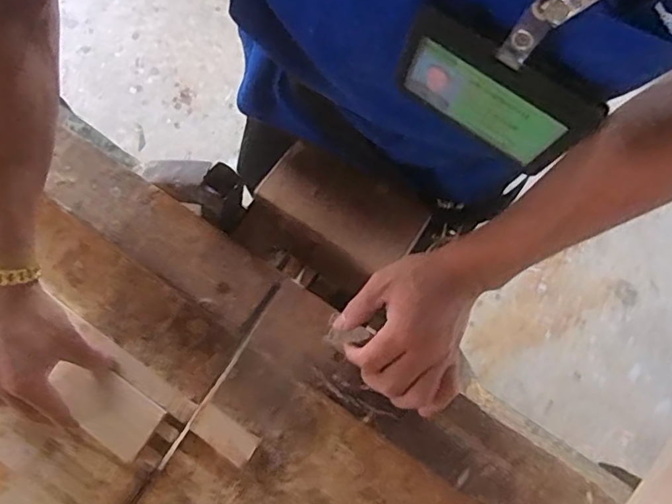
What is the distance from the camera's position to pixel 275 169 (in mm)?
517

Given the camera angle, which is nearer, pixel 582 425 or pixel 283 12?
pixel 283 12

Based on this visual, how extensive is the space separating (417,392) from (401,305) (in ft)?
0.23

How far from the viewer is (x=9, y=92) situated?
309 millimetres

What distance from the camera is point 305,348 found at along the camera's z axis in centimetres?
45.5

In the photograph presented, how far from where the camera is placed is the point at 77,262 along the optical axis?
49.6cm

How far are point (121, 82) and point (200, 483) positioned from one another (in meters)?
1.23

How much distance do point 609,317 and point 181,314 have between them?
1189 millimetres

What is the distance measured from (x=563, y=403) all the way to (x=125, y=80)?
1.36 m

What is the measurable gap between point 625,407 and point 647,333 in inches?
8.20

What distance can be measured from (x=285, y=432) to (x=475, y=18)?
1.216 ft

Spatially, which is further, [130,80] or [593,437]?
[130,80]

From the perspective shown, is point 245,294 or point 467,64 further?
point 245,294

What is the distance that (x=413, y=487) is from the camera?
0.48 metres

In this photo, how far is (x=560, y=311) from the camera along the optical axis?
1.35 metres

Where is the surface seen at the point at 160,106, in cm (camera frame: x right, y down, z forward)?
(-47.9, -39.4, 135.3)

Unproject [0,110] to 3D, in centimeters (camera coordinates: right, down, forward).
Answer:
(-21.9, -9.3, 31.0)

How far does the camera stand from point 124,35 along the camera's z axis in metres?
1.41

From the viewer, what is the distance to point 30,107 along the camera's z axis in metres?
0.32

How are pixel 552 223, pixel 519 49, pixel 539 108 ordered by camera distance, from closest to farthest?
pixel 519 49 → pixel 539 108 → pixel 552 223

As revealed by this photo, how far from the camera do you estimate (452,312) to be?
1.364ft

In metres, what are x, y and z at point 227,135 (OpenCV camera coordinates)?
(-0.295, -0.312, 1.363)

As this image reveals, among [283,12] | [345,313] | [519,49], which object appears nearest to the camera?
[519,49]
